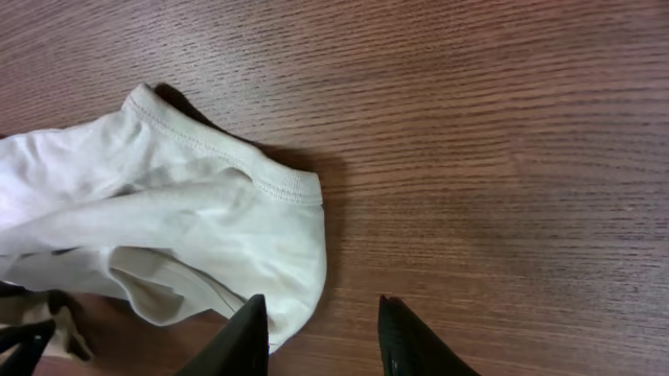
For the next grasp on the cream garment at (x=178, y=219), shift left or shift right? left
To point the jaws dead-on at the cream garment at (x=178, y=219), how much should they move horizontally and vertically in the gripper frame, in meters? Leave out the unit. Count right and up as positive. -0.085, -0.023
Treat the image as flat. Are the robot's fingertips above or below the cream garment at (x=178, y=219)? below
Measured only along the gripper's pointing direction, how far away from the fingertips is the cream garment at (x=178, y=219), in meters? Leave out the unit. 0.091
